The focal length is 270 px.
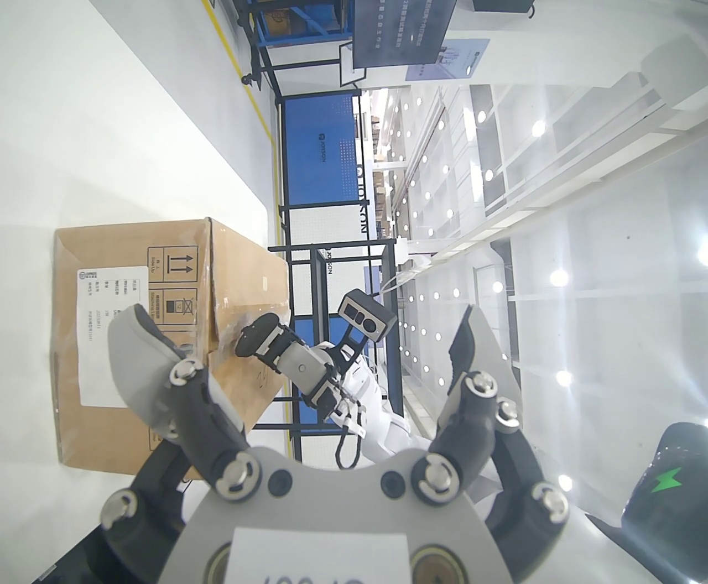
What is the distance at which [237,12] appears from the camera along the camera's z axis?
82.28 inches

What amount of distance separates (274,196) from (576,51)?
3.88 metres

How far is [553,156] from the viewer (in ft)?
12.77

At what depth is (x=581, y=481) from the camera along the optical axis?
3.48 m

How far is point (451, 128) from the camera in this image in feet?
15.66

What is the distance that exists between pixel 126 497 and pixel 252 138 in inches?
119.60

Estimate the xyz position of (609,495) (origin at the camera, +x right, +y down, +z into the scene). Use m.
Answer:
(3.561, 2.610, 3.069)

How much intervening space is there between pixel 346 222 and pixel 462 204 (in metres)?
3.02

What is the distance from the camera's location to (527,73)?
3.04 m

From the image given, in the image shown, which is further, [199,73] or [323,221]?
[323,221]

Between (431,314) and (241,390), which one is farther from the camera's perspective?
(431,314)

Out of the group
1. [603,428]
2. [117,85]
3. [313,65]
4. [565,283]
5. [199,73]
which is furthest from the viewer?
[565,283]

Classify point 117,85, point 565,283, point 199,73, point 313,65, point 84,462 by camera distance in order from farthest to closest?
point 565,283 → point 313,65 → point 199,73 → point 117,85 → point 84,462

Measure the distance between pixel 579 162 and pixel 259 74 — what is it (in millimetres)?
4471

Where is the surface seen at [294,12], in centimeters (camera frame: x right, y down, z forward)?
(-39.8, -257.4, 222.5)

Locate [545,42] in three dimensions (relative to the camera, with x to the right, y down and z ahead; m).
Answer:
(2.277, -2.797, 2.605)

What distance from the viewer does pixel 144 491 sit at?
6.7 cm

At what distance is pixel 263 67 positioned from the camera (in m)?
2.61

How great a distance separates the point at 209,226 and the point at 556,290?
5.44 metres

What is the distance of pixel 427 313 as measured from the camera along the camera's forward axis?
6.56 meters

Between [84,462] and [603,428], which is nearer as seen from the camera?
[84,462]

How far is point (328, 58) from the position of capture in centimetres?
277.7

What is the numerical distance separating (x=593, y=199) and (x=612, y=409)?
3.08m
